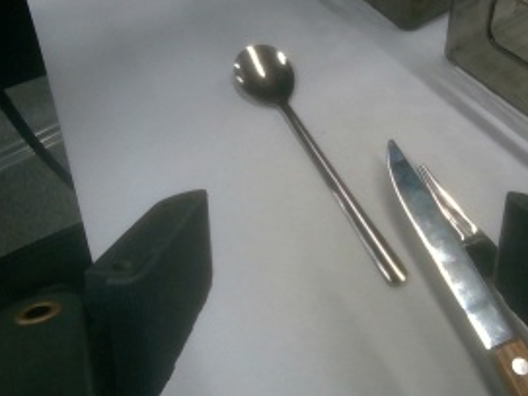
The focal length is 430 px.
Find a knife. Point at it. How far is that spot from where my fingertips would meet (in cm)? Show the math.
Where the fingertips would meet: at (348, 212), depth ≈ 11.2 cm
Knife: at (527, 381), depth ≈ 14.8 cm
Forward = object depth − fingertip depth = 14.8 − 11.2 = 3.6 cm
Right of the fingertips ≈ 6.6 cm
Down from the fingertips ≈ 6.2 cm
Distance = √(forward² + right² + down²) = √(3.6² + 6.6² + 6.2²) = 9.7 cm
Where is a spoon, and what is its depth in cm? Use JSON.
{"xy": [265, 77], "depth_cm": 27.0}
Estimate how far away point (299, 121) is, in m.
0.25
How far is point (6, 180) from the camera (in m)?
1.13
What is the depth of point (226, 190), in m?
0.23
